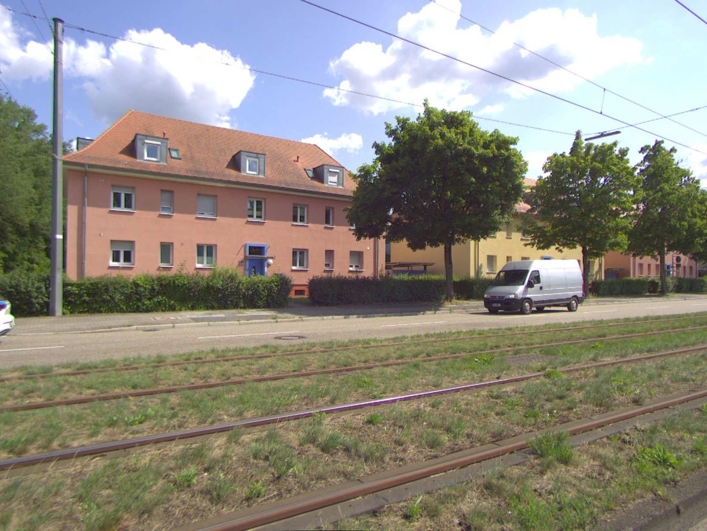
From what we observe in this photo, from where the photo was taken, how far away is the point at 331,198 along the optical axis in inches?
1192

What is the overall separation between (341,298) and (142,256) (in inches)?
440

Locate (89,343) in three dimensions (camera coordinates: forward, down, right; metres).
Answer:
(9.41, 1.67, -5.90)

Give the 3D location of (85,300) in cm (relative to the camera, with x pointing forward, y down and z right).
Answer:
(1638, 131, -1039)

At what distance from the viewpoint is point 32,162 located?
46.5 metres

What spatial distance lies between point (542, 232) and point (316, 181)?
17.7 m

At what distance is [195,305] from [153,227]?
7.84 meters

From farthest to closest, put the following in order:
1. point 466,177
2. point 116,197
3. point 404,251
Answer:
point 404,251 → point 116,197 → point 466,177

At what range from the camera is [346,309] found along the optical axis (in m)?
18.9

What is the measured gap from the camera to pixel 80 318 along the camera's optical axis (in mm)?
13979

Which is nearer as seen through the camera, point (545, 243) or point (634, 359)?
point (634, 359)

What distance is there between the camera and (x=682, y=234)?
39.9m

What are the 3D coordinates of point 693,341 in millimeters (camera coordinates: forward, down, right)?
(8881, 1432, 6646)

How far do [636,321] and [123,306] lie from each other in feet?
58.2

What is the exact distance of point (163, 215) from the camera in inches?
946

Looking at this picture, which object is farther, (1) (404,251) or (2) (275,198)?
(1) (404,251)

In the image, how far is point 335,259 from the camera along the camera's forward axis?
3044cm

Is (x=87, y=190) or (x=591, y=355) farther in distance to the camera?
(x=87, y=190)

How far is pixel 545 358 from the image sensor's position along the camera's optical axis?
6.75m

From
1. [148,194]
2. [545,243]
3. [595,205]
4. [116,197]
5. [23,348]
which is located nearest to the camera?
[23,348]

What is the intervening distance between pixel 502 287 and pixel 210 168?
17543 millimetres

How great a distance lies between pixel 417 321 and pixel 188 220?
16177 millimetres

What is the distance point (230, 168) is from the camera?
88.1 ft
